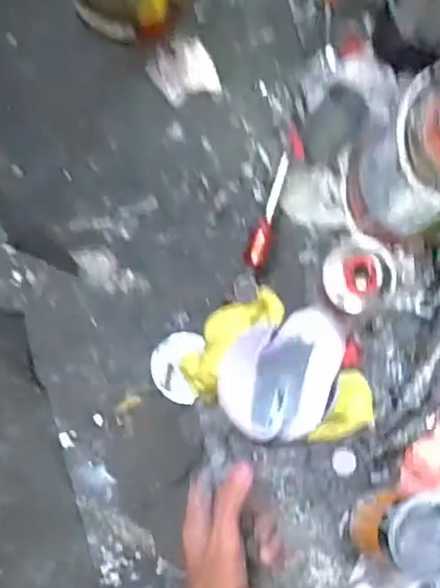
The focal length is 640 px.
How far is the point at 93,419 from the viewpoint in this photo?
885 millimetres

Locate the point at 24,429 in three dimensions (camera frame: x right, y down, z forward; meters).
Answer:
(-0.275, 0.192, 0.871)

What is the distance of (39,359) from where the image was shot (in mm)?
893

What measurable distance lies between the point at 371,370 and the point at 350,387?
0.209ft

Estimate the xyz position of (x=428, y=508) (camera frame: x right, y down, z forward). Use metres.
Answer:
(0.276, 0.284, 0.809)

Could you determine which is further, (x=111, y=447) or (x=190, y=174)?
(x=190, y=174)

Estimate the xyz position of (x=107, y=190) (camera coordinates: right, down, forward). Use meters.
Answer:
(-0.162, -0.139, 0.961)

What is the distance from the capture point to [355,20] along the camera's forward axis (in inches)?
41.76

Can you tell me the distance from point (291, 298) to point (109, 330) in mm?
272

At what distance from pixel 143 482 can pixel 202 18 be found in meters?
0.68

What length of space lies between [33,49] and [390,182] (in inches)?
21.13

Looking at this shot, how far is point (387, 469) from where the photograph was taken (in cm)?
91.5

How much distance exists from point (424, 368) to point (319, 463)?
20.0cm

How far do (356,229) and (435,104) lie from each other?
23.4cm

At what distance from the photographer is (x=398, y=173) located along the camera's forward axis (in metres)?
0.80

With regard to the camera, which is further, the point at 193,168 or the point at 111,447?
the point at 193,168

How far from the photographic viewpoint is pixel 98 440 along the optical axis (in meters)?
0.88

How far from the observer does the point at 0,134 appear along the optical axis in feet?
3.16

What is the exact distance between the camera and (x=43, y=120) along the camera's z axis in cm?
97.3

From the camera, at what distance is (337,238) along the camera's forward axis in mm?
983
